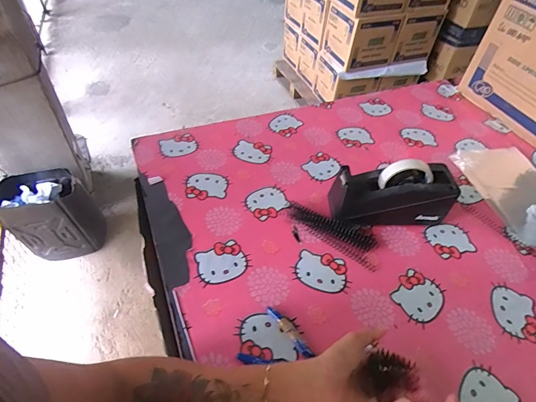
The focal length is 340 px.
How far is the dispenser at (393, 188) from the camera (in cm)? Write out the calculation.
Edge pixels: (327, 193), (460, 191)
Real span ≈ 23.2 cm
Span in the image = √((460 - 327)² + (193 - 191)²) = 133 px
Distance from the camera = focal length × real span / span in the image = 340 × 23.2 / 133 = 59.3 cm
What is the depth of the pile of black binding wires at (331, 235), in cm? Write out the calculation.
Edge pixels: (287, 211), (376, 266)
Real span ≈ 18.3 cm
Span in the image = √((376 - 287)² + (266 - 211)²) = 105 px
Distance from the camera = focal length × real span / span in the image = 340 × 18.3 / 105 = 59.3 cm
